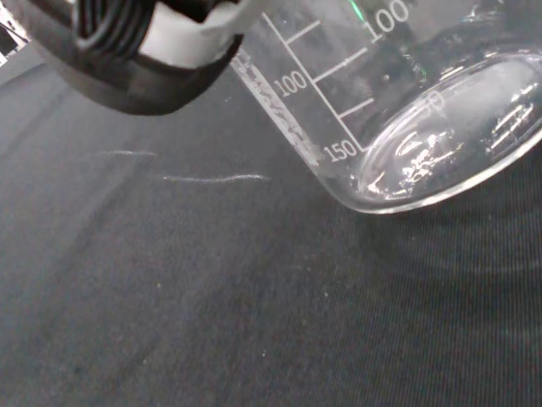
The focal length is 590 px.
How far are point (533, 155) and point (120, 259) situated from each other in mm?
135

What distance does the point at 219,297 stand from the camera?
0.163 m

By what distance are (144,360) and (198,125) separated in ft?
0.423

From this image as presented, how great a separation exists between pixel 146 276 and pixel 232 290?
0.040 meters

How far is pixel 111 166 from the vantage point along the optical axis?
277mm

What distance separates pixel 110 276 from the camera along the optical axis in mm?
201

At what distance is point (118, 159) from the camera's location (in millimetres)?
280

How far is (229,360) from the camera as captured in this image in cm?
14.3

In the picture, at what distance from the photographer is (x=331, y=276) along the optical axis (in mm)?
147

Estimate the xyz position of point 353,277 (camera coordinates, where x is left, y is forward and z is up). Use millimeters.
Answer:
(-20, 143, -18)

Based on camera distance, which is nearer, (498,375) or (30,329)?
(498,375)

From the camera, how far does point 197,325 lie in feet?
0.521

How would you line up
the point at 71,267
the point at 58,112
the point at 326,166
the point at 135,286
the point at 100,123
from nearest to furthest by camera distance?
the point at 326,166
the point at 135,286
the point at 71,267
the point at 100,123
the point at 58,112

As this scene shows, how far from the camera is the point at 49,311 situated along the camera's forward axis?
20.4 centimetres

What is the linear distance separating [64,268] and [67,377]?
2.41 inches

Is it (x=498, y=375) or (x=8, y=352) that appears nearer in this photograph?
(x=498, y=375)

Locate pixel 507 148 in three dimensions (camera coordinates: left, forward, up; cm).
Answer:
(-5.2, 13.2, 1.2)

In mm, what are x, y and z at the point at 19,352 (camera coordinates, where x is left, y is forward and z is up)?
(82, 193, -49)

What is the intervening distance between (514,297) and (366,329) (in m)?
0.031

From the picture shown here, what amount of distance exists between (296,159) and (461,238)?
0.075m

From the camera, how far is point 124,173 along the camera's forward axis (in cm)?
26.4

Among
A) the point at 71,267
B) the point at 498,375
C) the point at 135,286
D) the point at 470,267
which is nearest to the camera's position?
the point at 498,375

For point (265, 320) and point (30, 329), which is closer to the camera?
point (265, 320)
